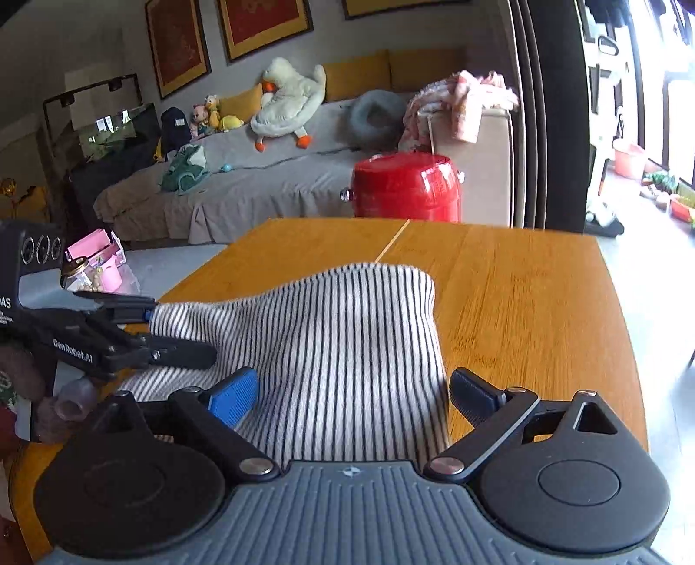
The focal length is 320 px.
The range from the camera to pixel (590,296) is 256 millimeters.
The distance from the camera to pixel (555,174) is 1142 millimeters.
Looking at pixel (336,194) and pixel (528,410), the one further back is pixel (336,194).
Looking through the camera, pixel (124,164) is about 2070 millimeters away.
